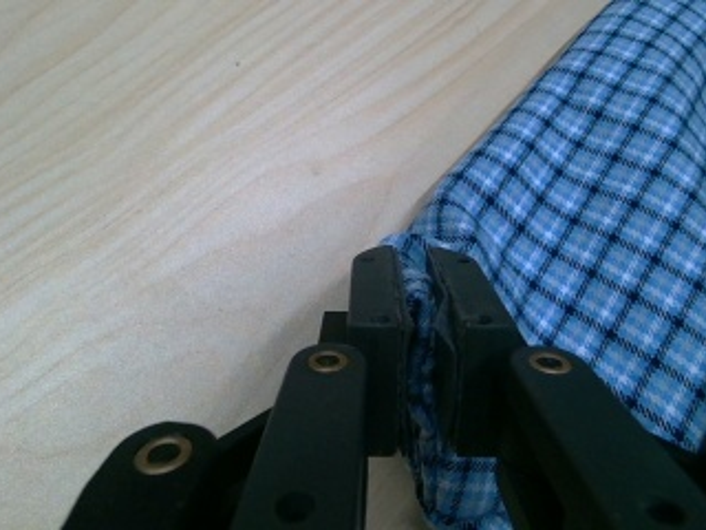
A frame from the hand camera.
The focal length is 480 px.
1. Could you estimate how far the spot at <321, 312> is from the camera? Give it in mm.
Roughly 128 millimeters.
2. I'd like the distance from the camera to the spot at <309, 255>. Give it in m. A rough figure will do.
About 0.13 meters.
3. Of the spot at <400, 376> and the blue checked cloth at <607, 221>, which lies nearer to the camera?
Should be the spot at <400, 376>.
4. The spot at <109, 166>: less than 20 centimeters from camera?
yes
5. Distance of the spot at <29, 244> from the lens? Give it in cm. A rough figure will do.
I'd estimate 13 centimeters.
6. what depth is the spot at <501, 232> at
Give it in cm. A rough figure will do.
Approximately 10 centimeters.
